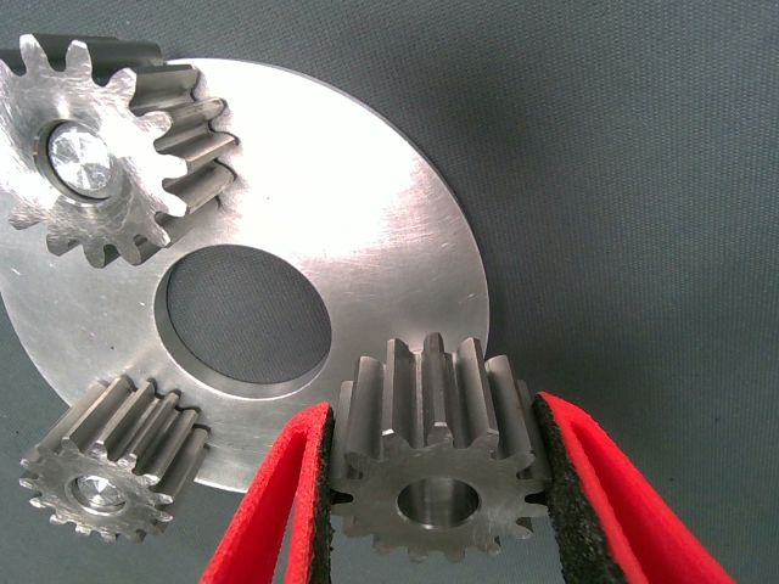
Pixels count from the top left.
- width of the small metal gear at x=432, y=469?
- 3.8 cm.
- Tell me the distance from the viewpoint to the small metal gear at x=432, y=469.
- 8.0 cm.
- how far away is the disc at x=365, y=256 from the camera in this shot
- 11.9 cm.
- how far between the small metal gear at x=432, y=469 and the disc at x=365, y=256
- 5.8 cm.
